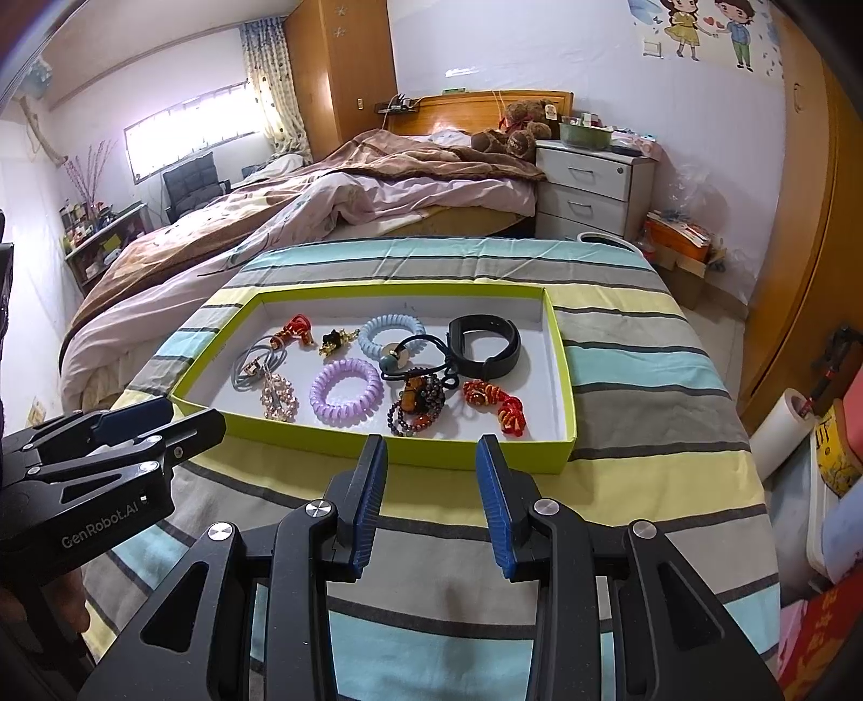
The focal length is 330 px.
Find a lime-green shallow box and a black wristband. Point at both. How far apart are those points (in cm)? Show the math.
Lime-green shallow box: at (538, 378), depth ≈ 22.5 cm
Black wristband: at (501, 363), depth ≈ 21.9 cm
Offset in the image plane ≈ 3.0 cm
Depth offset = 22.5 − 21.9 = 0.6 cm
Straight-line distance = √(offset in the image plane² + depth offset²) = √(3.0² + 0.6²) = 3.1 cm
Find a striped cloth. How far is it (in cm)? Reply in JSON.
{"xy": [432, 622], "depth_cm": 11.8}
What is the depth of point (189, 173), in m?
1.74
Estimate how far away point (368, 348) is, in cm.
25.4
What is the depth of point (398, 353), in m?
0.24
